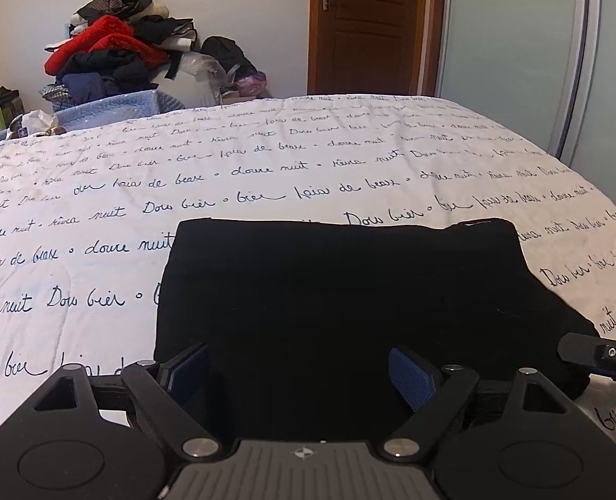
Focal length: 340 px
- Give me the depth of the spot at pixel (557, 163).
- I'd estimate 44 cm.
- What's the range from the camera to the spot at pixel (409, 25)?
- 206 cm, roughly.
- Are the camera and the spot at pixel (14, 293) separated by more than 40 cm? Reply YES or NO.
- NO
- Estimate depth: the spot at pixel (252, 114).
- 58 cm from the camera.
